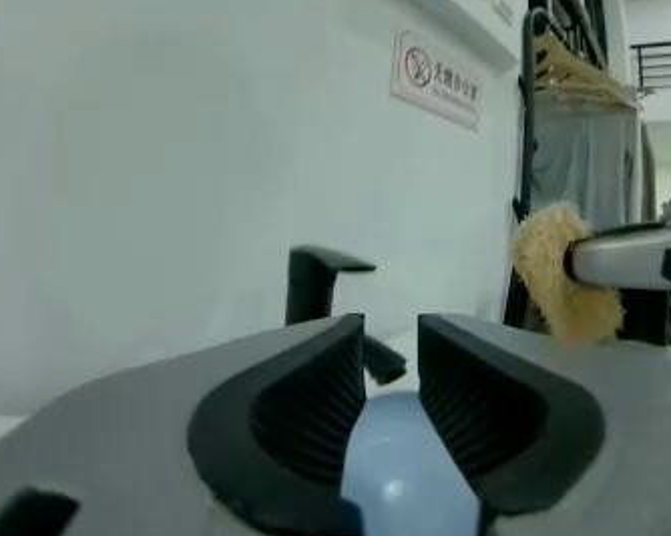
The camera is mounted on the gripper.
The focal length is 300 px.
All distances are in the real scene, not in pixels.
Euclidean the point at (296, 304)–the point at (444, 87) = 17.2 inches.
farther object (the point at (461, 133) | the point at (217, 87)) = The point at (461, 133).
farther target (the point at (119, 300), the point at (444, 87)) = The point at (444, 87).
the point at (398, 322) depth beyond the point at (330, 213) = 4.7 inches.
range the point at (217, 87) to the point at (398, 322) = 16.5 inches.
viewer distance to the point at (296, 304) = 10.2 inches.
